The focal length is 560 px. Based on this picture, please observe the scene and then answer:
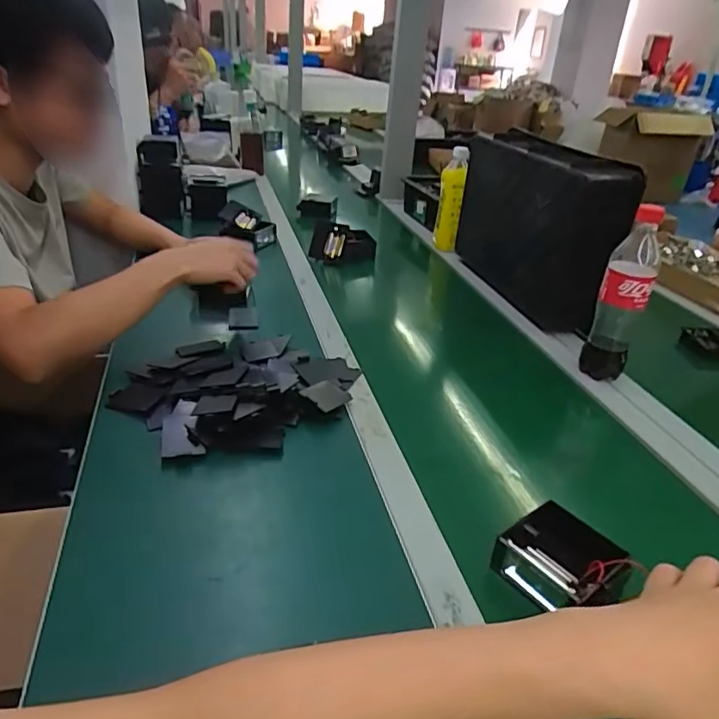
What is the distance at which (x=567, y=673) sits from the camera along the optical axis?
0.904 ft

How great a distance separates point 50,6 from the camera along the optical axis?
0.686 meters

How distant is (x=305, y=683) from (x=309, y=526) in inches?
8.72

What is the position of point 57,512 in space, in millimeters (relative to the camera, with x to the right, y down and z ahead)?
(-312, 157, 577)

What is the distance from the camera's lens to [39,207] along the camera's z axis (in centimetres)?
89.2

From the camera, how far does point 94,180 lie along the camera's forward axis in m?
1.051

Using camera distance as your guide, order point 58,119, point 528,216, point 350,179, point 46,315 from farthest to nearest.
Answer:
point 350,179
point 528,216
point 58,119
point 46,315

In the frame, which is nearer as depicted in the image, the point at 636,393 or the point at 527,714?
the point at 527,714

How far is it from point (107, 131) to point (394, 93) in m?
0.961

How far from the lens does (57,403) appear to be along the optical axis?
2.771 ft

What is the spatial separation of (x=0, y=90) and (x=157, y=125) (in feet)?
3.575

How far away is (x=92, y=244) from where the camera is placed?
1.176m

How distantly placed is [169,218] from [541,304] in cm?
91.6

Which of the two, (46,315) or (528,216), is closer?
(46,315)

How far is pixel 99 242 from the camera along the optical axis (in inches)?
46.01

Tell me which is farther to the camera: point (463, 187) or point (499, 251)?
point (463, 187)

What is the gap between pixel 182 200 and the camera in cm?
138.4

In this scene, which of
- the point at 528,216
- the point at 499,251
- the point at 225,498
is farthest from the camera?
the point at 499,251

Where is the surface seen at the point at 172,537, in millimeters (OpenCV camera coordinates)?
(-171, 163, 512)

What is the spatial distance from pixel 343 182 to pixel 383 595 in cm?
199.1

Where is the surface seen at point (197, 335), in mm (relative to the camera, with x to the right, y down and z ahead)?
(-267, -39, 921)

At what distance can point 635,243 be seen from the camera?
0.750 m

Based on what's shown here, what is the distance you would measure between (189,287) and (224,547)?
0.532m
